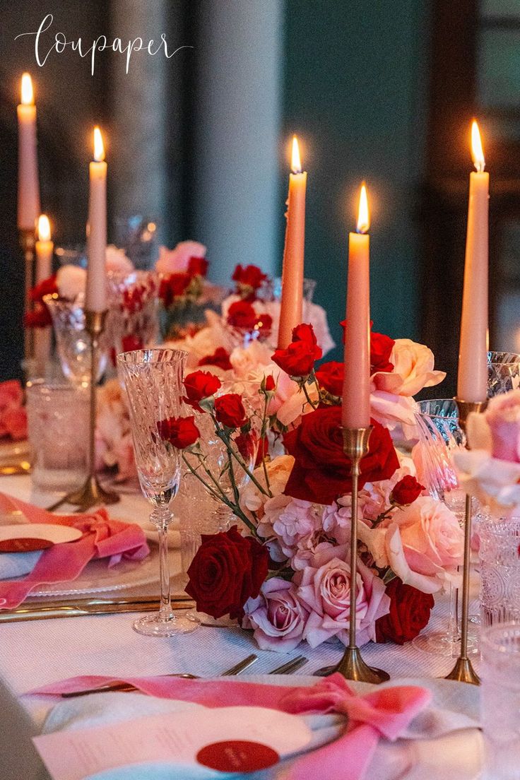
How long would a straight line from the cutlery near (183, 676) to the spot at pixel (196, 477) be? Approximately 24 centimeters.
I'm wondering how far the drinking glass near (157, 459) is from the flower arrangement on table near (316, 507). Approximately 15 centimeters.
Which of the spot at pixel (509, 441) and the cutlery near (183, 676) is at the front, depth-wise? The spot at pixel (509, 441).
What's the z-distance of the brass candlestick holder near (464, 660) from the camera? Approximately 126 centimeters.
Check whether the distance from the camera to the flower arrangement on table near (316, 507) is below 330 centimeters. Yes.
Find the distance between the drinking glass near (157, 459) and the camera. Approximately 138 centimeters.
